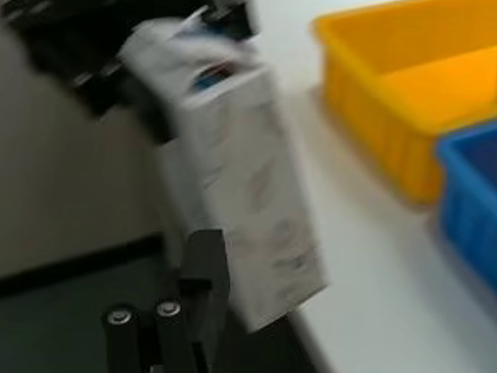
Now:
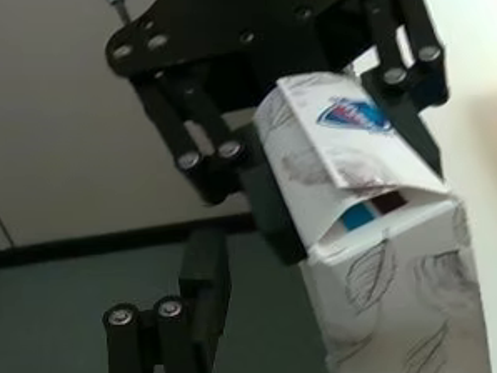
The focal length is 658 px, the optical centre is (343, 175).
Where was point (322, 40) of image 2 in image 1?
[174, 0]
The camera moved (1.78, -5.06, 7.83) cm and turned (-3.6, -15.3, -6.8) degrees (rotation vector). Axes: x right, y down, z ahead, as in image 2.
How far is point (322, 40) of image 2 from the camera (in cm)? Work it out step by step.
In image 1: (174, 0)
Lens distortion: small
Corrected for the turn = (174, 0) rotated by (3.6, 15.3, 6.8) degrees = (375, -48)
Parallax in y = -48 - 40 = -88 px
Pixels from centre = -48 - 175 = -223 px
Depth = (focal length * move down - pixels from centre * move ahead) / parallax = (658 * (-5.06) - (-223) * 7.83) / (-88) = (-3329.48 - (-1746.09)) / (-88) = -1583.39 / (-88) = 18.0 cm
